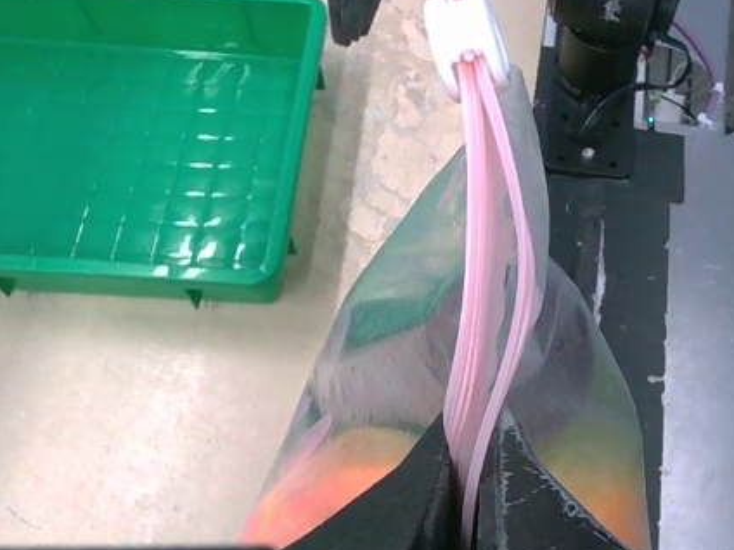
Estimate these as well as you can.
Operator: Checking: how far is the white slider seen at (468, 28) from my camera right now?
Robot: 11.1 centimetres from the camera.
Operator: Checking: how far is the pink zipper seen at (483, 267) from my camera right now?
Robot: 11.6 centimetres from the camera.
Operator: Checking: how far is pixel (682, 343) from my camera right now?
Robot: 48.7 centimetres from the camera.
Operator: Checking: how far is pixel (689, 474) from my camera right now?
Robot: 44.6 centimetres from the camera.
Operator: Checking: how far is pixel (25, 97) from my camera right now?
Robot: 63.6 centimetres from the camera.
Operator: Checking: how far is pixel (283, 70) from my camera right now?
Robot: 62.6 centimetres from the camera.
